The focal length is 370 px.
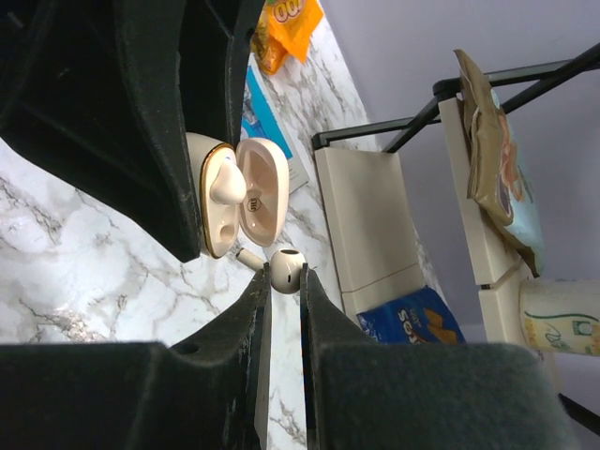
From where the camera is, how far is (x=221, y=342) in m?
0.077

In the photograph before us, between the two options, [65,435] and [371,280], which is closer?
[65,435]

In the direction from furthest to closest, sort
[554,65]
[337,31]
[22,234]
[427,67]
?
[337,31] > [427,67] > [554,65] > [22,234]

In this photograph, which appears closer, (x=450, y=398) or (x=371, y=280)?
(x=450, y=398)

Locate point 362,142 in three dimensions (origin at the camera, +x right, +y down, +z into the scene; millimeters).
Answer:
(116, -163, 715)

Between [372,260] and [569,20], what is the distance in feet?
1.495

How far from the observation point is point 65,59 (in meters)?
0.100

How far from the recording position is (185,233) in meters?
0.141

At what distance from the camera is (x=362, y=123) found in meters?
0.725

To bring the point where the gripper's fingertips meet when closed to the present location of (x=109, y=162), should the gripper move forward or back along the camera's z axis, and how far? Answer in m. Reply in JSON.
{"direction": "back", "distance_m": 0.028}

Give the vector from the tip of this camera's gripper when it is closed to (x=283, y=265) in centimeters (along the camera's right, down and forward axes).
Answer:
(-0.1, -0.5, -0.6)

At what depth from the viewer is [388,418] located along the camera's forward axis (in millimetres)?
30

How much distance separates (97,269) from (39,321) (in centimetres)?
6.1

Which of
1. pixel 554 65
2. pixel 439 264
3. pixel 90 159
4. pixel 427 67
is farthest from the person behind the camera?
pixel 439 264

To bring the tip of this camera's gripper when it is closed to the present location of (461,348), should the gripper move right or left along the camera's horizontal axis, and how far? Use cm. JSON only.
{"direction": "right", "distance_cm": 2.1}

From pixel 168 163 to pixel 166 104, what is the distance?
19 millimetres

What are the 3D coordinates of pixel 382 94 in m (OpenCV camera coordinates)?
(0.160, -0.263, 0.727)

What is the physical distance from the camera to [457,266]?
0.817 meters

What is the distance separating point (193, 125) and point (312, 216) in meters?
0.431

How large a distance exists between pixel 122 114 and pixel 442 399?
117 mm

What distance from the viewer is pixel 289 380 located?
0.486m

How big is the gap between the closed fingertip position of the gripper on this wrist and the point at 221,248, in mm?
32

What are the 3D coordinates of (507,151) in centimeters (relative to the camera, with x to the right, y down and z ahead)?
(24.9, -9.2, 44.3)

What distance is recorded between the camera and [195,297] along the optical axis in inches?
16.07

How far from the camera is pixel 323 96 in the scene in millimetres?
646

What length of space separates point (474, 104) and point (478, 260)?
0.181 meters

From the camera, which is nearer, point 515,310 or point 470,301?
point 515,310
